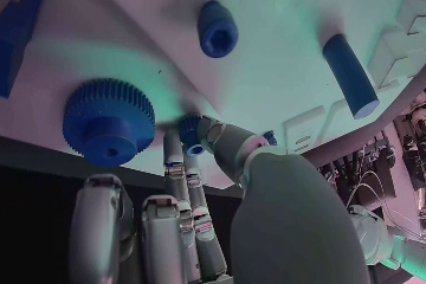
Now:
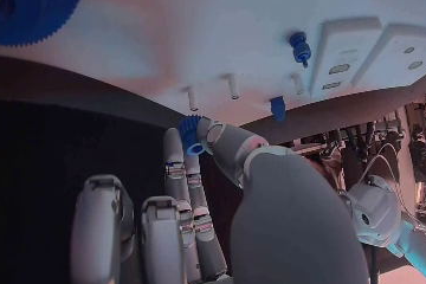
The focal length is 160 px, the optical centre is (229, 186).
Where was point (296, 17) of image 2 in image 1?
[264, 125]
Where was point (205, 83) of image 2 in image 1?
[209, 166]
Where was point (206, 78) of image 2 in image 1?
[210, 164]
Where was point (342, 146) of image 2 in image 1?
[336, 175]
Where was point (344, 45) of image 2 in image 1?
[301, 129]
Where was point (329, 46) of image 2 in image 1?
[290, 133]
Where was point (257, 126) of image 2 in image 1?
hidden
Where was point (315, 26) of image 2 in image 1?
[278, 125]
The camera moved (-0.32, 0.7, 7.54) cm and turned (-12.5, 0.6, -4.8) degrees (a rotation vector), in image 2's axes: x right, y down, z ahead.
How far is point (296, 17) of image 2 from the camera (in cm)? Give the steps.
Match in image 1: (264, 125)
Lens distortion: too large to triangulate
Estimated depth ≈ 8.2 cm
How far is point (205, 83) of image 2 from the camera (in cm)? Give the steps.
Match in image 1: (209, 166)
Lens distortion: too large to triangulate
Estimated depth ≈ 14.8 cm
